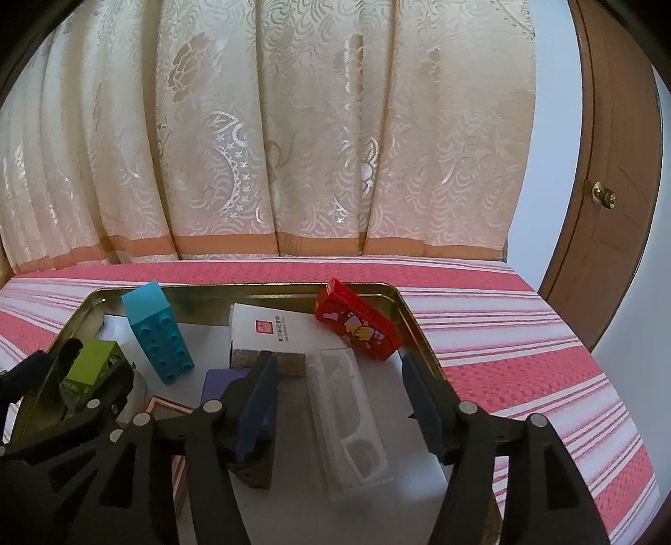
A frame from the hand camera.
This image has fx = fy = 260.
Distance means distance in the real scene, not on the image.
How far does pixel 424,165 sit from pixel 225,236? Use a full sentence. A straight line from pixel 225,236 to pixel 424,165 would be 273 millimeters long.
Does pixel 263,212 fall at a range of less than 400 millimeters from the camera? Yes.
is pixel 424,165 more distant from the lens than pixel 225,236 No.
Please give distance of pixel 208,214 from pixel 552,317. Use a full sentence. The direct distance between pixel 208,214 and pixel 552,317 works out to 489 millimeters.
does pixel 552,317 exceed 600 millimeters in distance from the camera No.
What's the depth to pixel 534,148? Use a full sentence. From the viewpoint of this photo, pixel 534,148 is 333 millimeters away.
